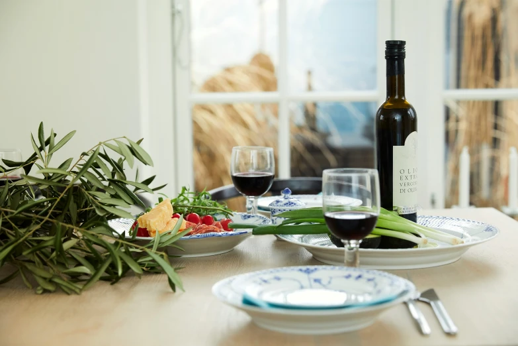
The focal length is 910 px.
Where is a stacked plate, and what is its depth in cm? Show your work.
Position in the image: (313, 297)
Endpoints: (218, 297), (413, 293)
Apparent size = √((413 - 218)² + (297 - 293)²) = 195 px
True size ≈ 23.5 cm
Depth = focal length · true size / apparent size = 910 · 23.5 / 195 = 109.7 cm
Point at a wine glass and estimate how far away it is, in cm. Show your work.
Position in the image: (350, 207)
Endpoints: (350, 168), (352, 266)
Apparent size = √((352 - 350)² + (266 - 168)²) = 98 px
True size ≈ 12.4 cm
Depth = focal length · true size / apparent size = 910 · 12.4 / 98 = 115.1 cm
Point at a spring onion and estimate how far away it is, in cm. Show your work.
Position in the image: (381, 229)
Endpoints: (230, 225), (462, 240)
Apparent size = √((462 - 230)² + (240 - 225)²) = 232 px
True size ≈ 34.9 cm
Depth = focal length · true size / apparent size = 910 · 34.9 / 232 = 136.9 cm
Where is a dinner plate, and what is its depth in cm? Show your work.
Position in the image: (405, 256)
Endpoints: (278, 236), (498, 232)
Apparent size = √((498 - 278)² + (236 - 232)²) = 220 px
True size ≈ 32.2 cm
Depth = focal length · true size / apparent size = 910 · 32.2 / 220 = 133.2 cm
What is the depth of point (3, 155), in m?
1.402
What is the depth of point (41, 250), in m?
1.255
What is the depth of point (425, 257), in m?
1.321
